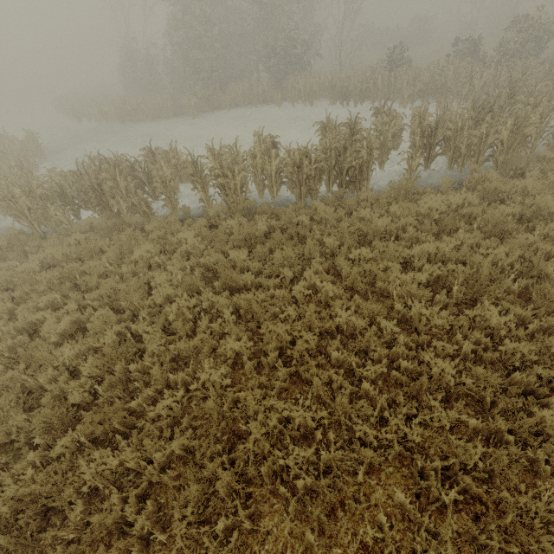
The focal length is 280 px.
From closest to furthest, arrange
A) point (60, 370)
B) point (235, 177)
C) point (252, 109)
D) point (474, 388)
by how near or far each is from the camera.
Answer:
1. point (474, 388)
2. point (60, 370)
3. point (235, 177)
4. point (252, 109)

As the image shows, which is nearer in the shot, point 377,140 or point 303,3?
point 377,140

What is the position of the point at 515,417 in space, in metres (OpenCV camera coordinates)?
(3.14, 1.85, 3.65)

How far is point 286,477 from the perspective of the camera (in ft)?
12.0

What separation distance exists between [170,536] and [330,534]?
1984 mm

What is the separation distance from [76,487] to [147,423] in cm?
108

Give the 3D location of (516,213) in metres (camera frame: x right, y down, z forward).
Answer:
(6.12, -1.63, 7.08)

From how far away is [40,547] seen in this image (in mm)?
3568

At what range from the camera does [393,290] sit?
18.9ft

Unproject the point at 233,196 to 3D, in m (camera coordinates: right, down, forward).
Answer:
(-1.42, -2.62, 8.97)

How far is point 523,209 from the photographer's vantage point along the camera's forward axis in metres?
7.14

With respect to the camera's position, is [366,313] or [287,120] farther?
[287,120]

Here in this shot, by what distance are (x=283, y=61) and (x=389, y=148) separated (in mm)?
17585

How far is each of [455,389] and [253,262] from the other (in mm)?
4935

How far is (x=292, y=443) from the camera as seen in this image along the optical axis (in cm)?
384

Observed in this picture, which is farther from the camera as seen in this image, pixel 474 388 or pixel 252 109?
pixel 252 109

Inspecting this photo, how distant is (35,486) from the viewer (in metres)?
3.46

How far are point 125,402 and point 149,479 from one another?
4.93 ft

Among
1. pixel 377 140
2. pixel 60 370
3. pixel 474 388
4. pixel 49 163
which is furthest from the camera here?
pixel 49 163

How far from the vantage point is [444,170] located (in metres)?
10.1

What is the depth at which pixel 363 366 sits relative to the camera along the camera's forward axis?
4.72 metres

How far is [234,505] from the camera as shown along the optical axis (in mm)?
3588
